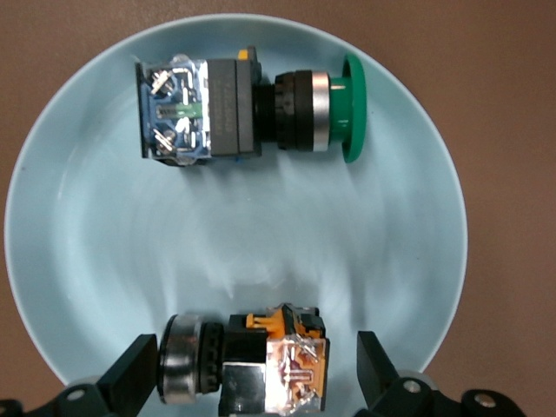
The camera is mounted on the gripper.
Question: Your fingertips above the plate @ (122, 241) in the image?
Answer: no

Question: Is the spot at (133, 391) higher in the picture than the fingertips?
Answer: no

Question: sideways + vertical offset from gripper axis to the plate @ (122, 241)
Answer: 2.4 inches left and 2.0 inches up

